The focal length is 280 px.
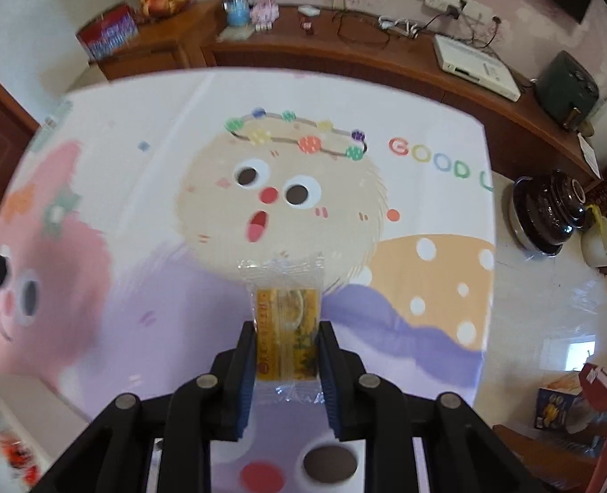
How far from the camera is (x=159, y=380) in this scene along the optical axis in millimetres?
166

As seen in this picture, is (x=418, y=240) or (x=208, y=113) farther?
(x=208, y=113)

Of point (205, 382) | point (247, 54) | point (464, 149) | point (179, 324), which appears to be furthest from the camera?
point (247, 54)

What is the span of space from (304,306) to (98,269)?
0.200m

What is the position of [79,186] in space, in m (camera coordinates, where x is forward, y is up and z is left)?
(0.224, 0.072, 0.248)

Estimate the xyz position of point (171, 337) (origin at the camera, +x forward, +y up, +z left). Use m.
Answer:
(0.176, -0.067, 0.097)

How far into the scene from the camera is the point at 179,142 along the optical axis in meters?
0.230

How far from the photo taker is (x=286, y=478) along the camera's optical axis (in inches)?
5.62

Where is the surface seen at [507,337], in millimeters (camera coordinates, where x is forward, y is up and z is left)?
(778, -331, -785)

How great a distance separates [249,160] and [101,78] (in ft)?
7.168

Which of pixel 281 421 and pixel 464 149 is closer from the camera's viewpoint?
pixel 281 421

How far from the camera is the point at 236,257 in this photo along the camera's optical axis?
194mm

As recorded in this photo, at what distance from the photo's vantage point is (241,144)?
226 mm

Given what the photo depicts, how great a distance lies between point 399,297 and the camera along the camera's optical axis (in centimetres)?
18.3

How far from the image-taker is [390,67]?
0.706m

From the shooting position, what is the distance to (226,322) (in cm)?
18.0

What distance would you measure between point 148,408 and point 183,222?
16.8 centimetres

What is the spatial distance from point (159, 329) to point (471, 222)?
265mm

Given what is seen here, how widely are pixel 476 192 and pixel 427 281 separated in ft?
0.334

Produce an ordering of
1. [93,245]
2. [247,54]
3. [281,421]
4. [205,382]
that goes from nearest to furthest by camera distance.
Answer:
[205,382] < [281,421] < [93,245] < [247,54]

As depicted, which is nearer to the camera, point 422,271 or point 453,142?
point 422,271

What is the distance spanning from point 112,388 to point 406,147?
1.083 feet

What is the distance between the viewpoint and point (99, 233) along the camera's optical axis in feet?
0.670
